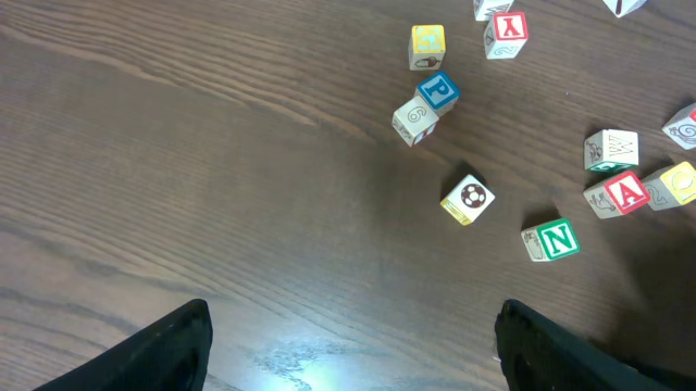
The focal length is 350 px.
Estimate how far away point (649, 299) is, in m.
0.308
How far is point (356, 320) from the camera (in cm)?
31.4
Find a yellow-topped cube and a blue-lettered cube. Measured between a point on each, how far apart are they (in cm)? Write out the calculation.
Yellow-topped cube: pixel (426, 45), depth ≈ 33.4 cm
Blue-lettered cube: pixel (438, 91), depth ≈ 32.3 cm
Difference across the image ≈ 4.8 cm
Depth difference = 33.4 − 32.3 = 1.1 cm
Total distance = √(difference across the image² + depth difference²) = √(4.8² + 1.1²) = 4.9 cm
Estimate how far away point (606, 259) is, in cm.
31.6
